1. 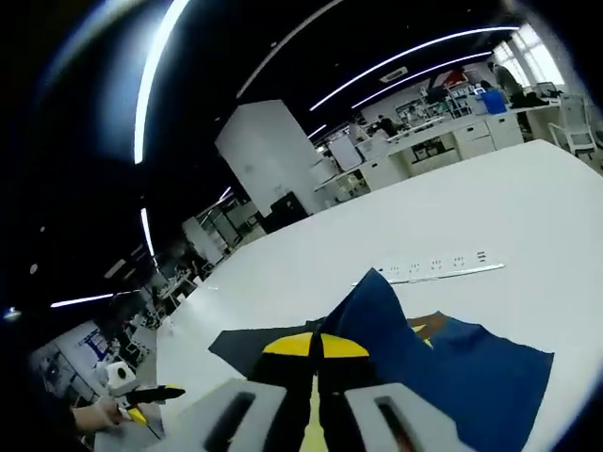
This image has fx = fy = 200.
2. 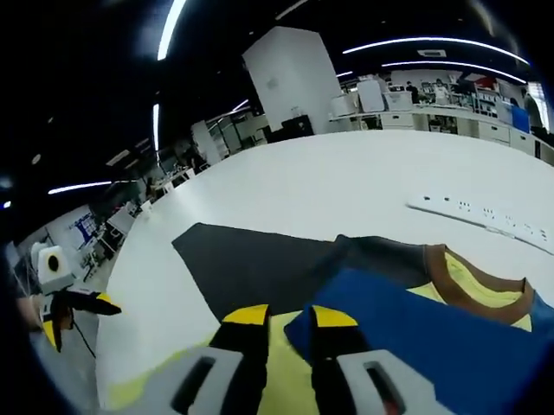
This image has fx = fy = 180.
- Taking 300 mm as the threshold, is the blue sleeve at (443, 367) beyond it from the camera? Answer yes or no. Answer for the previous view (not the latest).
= No.
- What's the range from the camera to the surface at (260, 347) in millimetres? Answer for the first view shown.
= 365
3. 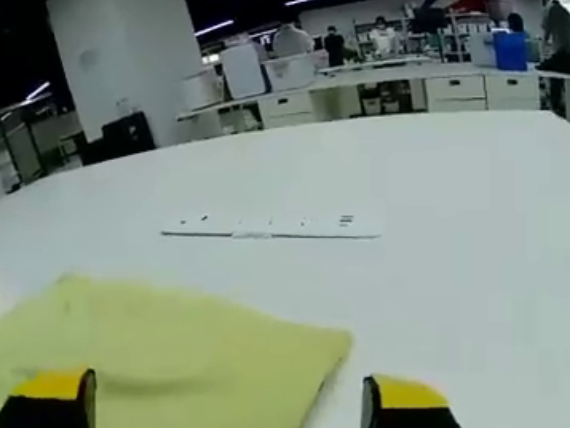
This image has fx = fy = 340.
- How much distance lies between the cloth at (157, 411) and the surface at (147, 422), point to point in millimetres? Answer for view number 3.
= 10
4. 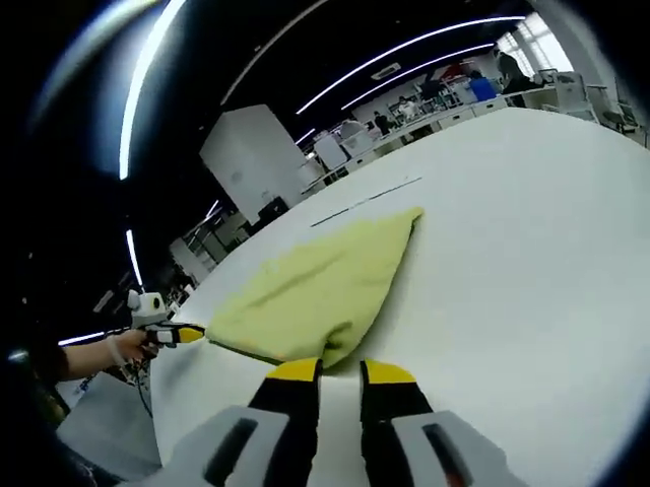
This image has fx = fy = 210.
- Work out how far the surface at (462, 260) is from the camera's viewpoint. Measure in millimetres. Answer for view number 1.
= 257
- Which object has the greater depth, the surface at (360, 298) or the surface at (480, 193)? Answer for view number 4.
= surface at (480, 193)
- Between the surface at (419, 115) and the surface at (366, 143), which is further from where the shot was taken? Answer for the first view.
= surface at (419, 115)
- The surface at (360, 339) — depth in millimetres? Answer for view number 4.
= 131
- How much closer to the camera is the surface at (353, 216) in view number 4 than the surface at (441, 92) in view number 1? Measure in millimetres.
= 2979
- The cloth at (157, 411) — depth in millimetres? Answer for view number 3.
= 178
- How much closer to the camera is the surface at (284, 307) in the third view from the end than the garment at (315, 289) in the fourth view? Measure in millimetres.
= 71
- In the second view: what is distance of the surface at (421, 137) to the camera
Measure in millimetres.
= 454
